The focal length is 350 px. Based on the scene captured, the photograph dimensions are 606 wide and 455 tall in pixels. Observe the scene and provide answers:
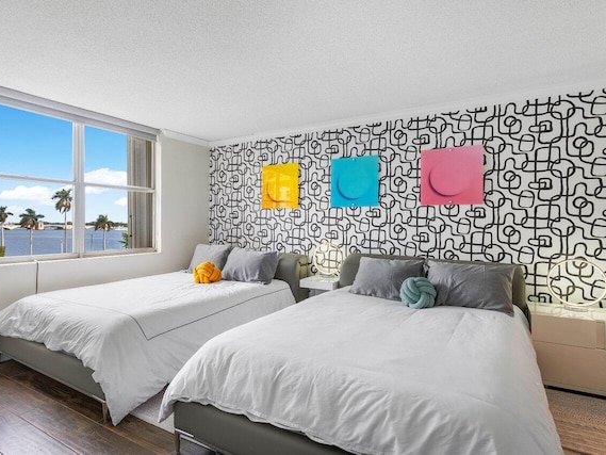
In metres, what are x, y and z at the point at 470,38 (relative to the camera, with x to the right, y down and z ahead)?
(1.07, -1.21, 2.23)

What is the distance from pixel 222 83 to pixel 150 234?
2.45m

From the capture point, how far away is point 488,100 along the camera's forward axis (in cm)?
324

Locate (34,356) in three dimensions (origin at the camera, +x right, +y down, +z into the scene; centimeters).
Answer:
(-202, 97, 266)

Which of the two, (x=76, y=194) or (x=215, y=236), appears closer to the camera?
(x=76, y=194)

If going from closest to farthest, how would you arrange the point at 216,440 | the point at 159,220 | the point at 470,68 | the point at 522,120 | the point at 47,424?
the point at 216,440 < the point at 47,424 < the point at 470,68 < the point at 522,120 < the point at 159,220

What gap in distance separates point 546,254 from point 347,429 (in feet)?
8.64

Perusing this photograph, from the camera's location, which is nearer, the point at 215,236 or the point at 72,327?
the point at 72,327

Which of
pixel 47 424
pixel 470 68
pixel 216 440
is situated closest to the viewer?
pixel 216 440

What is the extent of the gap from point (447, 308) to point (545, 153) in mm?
1685

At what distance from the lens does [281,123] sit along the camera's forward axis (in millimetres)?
4101

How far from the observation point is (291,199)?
437 cm

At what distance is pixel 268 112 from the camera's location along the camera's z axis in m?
3.72

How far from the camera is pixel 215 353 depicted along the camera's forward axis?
73.4 inches

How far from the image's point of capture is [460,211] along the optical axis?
134 inches

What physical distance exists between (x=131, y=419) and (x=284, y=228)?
2667 millimetres

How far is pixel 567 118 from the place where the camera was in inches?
117

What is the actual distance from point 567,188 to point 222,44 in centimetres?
302

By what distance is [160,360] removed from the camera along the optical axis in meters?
2.49

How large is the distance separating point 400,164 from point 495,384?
2.64 m

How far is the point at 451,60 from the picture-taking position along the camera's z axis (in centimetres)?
252

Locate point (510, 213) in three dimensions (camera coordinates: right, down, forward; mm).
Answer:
(1914, -128, 3188)

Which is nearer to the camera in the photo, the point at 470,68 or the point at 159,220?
the point at 470,68
